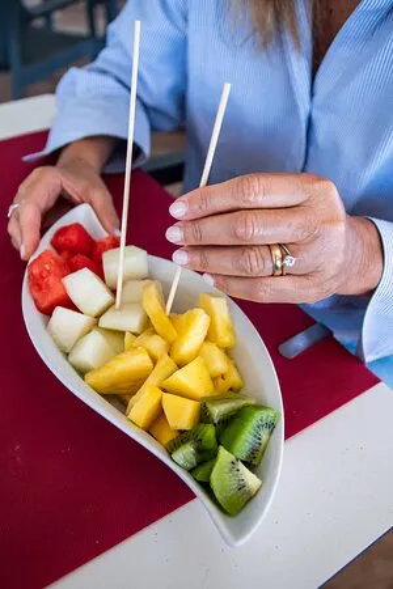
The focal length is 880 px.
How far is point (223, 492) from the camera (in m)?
0.612
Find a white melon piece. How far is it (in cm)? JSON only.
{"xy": [88, 292], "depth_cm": 73.5}
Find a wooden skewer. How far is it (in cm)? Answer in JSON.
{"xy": [129, 157], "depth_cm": 70.7}
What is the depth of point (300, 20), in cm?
83.5
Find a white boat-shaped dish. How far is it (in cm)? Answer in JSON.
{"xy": [243, 356], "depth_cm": 71.1}
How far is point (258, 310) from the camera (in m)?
0.804
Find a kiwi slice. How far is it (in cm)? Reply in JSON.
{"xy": [232, 482], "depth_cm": 61.3}
